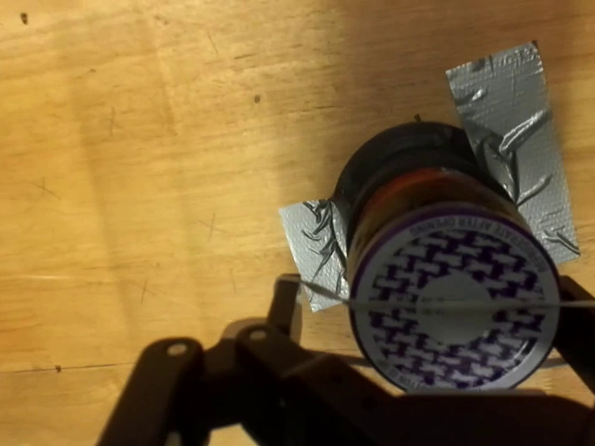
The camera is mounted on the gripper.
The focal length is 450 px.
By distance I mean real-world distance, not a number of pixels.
Q1. Compute the norm of the vector from point (588, 311) to point (457, 116).
A1. They're about 152 millimeters apart.

Q2. Quick one: depth of point (344, 382)?
A2. Estimated at 89 millimeters.

Q3. Find the distance between point (588, 311) and the camera.
A3. It's about 124 millimeters away.

